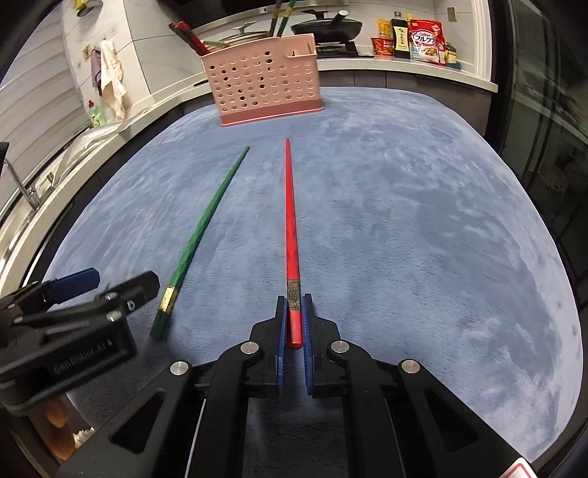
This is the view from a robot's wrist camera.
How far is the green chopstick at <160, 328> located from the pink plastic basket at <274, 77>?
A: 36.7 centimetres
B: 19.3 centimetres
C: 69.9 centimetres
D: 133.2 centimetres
A
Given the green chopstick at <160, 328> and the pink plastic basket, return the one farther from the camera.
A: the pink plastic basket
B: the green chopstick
A
